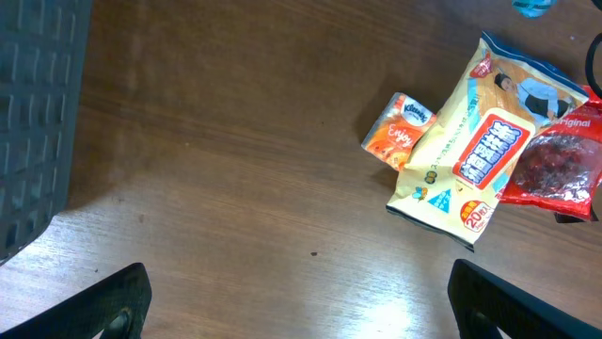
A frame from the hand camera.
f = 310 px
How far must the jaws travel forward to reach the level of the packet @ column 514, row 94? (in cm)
24.6 cm
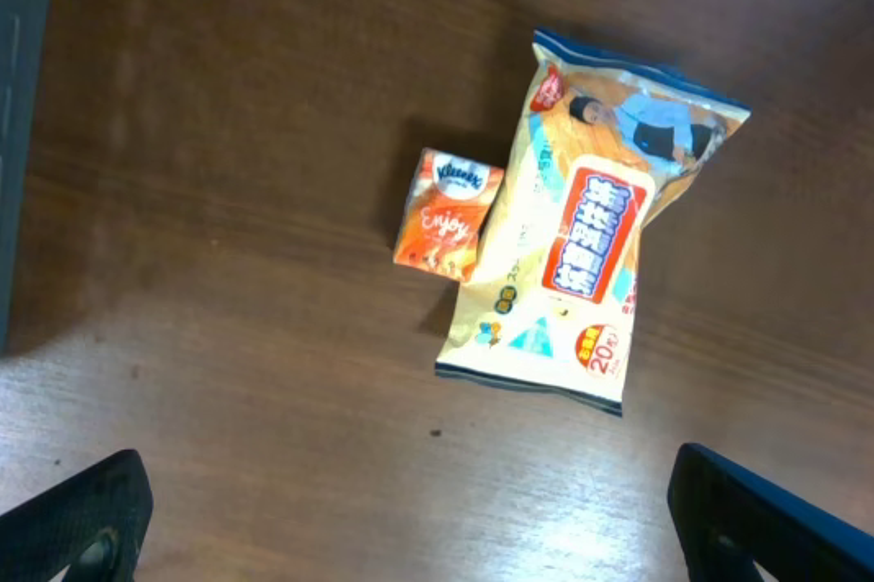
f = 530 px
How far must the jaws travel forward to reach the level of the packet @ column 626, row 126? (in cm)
24.6 cm
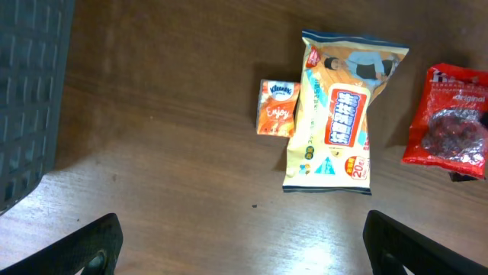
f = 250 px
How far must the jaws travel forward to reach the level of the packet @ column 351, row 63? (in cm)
26.7 cm
